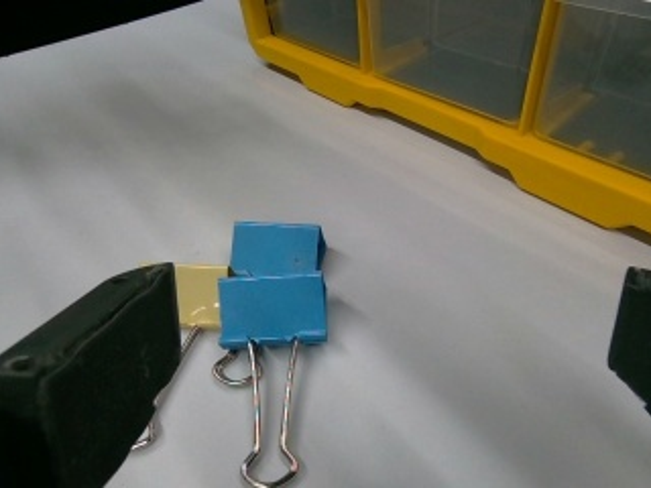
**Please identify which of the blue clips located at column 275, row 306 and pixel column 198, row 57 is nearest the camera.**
The blue clips located at column 275, row 306

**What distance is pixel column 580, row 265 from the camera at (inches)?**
7.5 in

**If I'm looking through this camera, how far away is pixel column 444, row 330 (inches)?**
7.0 in

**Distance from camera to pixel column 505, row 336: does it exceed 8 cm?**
Yes

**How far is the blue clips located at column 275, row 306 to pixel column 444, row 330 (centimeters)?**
6.8 cm

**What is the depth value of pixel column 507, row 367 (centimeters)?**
16.2 cm

